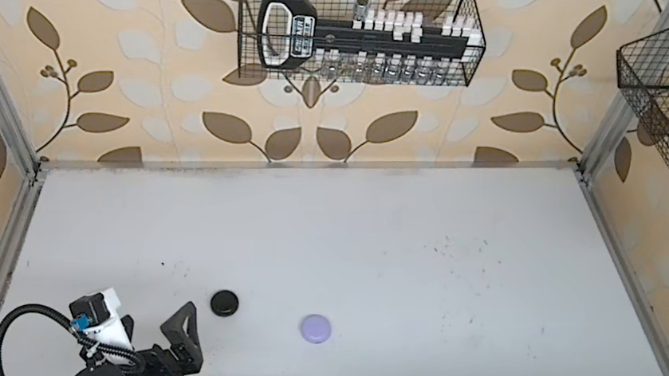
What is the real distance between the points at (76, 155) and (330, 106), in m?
0.550
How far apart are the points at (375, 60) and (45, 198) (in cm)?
71.3
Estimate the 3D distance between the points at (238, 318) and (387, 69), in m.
0.476
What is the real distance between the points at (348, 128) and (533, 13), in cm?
38.6
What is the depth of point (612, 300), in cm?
102.4
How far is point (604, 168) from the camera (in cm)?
122.8
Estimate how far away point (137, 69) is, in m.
1.086
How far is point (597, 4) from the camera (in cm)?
98.3
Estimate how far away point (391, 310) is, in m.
1.020
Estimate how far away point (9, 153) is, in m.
1.204
